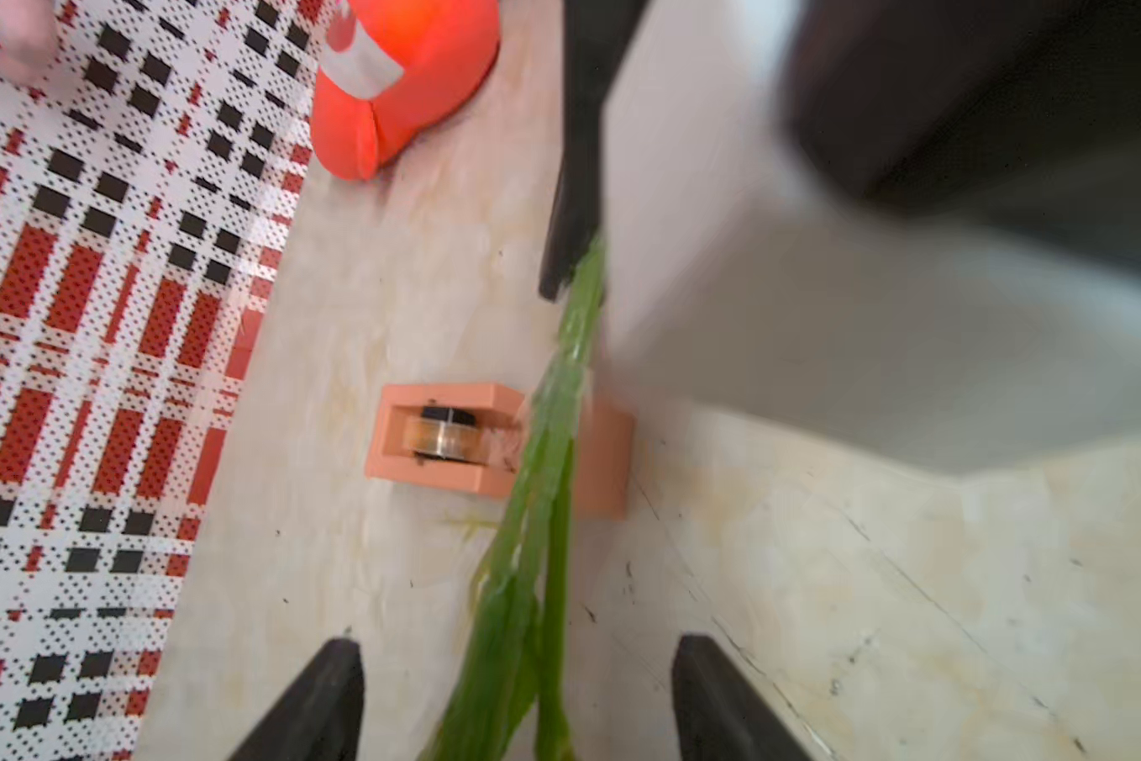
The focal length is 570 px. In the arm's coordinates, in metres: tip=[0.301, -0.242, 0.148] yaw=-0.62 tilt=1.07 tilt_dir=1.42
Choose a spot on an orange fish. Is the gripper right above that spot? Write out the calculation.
Orange fish: at (412, 39)
Going straight down, the gripper lands at: (776, 644)
Gap right in the image ~ -0.124 m
Gap up in the image ~ 0.298 m
Image right, in the arm's axes = (cos(yaw), sin(yaw)) = (cos(-0.62), sin(-0.62)) = (0.814, -0.581)
Image up, in the arm's axes = (-sin(yaw), cos(yaw)) = (0.581, 0.814)
Move = gap right * image right + gap up * image up = -0.124 * (0.814, -0.581) + 0.298 * (0.581, 0.814) = (0.072, 0.315) m
Target = tip + move = (0.301, -0.242) + (0.072, 0.315) = (0.373, 0.073) m
Distance to move = sqrt(0.072**2 + 0.315**2) = 0.323 m
Lined up (within 0.02 m)? 0.323 >= 0.02, so no
